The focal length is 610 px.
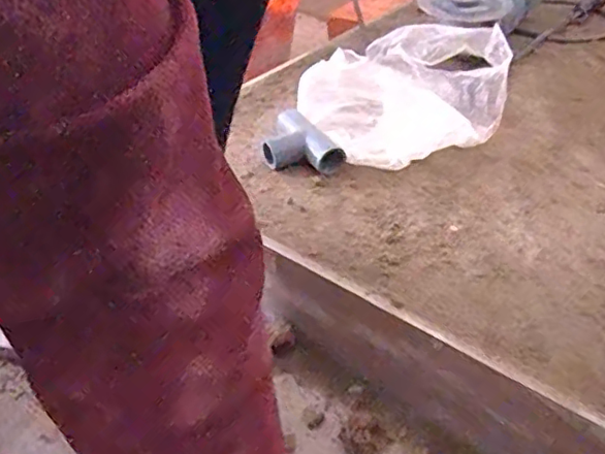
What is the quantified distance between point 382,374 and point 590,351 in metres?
0.140

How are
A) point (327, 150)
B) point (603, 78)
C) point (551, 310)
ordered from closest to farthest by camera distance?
point (551, 310), point (327, 150), point (603, 78)

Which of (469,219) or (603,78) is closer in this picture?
(469,219)

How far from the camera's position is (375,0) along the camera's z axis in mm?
937

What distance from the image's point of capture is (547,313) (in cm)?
40.6

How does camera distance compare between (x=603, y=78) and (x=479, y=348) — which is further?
(x=603, y=78)

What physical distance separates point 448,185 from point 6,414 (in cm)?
39.9

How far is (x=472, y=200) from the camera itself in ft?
1.655

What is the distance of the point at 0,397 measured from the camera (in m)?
0.483

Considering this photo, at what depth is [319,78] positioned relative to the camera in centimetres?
60.6

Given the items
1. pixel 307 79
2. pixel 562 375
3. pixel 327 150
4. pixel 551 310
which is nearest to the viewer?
pixel 562 375

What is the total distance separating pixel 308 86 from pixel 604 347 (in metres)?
0.362

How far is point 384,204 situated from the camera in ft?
1.676

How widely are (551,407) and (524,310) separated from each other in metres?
0.070

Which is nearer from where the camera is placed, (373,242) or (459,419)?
(459,419)

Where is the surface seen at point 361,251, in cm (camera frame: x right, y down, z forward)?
(4.5, 1.8, 46.4)

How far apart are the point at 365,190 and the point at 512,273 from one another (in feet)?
0.483

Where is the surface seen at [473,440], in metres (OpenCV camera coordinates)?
(0.115, 0.144, 0.415)

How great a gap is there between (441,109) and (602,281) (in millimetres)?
210

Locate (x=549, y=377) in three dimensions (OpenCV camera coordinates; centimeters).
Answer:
(14.8, 9.0, 36.7)

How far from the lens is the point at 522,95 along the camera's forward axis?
66.8 centimetres

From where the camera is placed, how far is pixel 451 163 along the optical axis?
21.80 inches

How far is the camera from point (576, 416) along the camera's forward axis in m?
0.351
